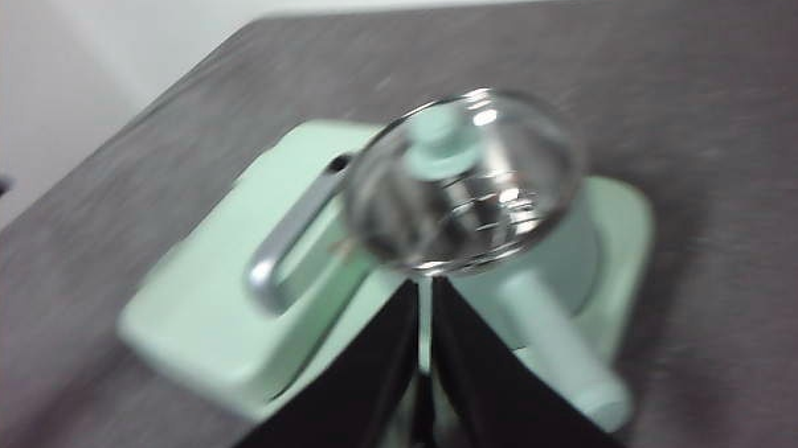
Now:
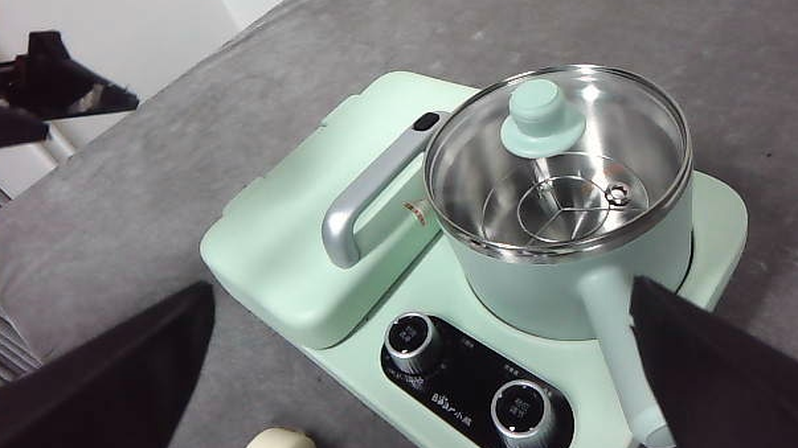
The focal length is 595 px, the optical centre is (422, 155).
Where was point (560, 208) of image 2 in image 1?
[478, 226]
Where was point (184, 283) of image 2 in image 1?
[106, 370]
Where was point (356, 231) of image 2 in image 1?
[282, 280]
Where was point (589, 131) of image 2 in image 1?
[491, 151]
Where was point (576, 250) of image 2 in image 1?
[493, 259]
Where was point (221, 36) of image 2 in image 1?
[125, 116]
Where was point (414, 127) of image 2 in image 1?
[328, 170]
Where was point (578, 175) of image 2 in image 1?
[491, 194]
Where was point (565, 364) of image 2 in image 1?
hidden
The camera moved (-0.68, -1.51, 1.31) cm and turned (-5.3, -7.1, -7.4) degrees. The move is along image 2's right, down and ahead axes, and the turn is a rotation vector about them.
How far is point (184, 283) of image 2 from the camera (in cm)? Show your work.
Match in image 1: (106, 370)
Lens distortion: small
With the camera's turn undone = (106, 370) rotated by (5.3, 7.1, 7.4) degrees = (182, 265)
Shift in y = 265 − 283 = -18 px
Pixels from centre = 265 − 155 = 110 px
Depth = (focal length × move down − pixels from centre × move ahead) ÷ shift = (595 × (-1.51) − 110 × 1.31) ÷ (-18) = (-898.45 − 144.1) ÷ (-18) = -1042.55 ÷ (-18) = 57.9 cm
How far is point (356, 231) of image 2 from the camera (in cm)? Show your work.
Match in image 1: (282, 280)
Lens distortion: small
With the camera's turn undone = (282, 280) rotated by (5.3, 7.1, 7.4) degrees = (348, 208)
Shift in y = 208 − 231 = -23 px
Pixels from centre = 208 − 155 = 53 px
Depth = (focal length × move down − pixels from centre × move ahead) ÷ shift = (595 × (-1.51) − 53 × 1.31) ÷ (-23) = (-898.45 − 69.43) ÷ (-23) = -967.88 ÷ (-23) = 42.1 cm
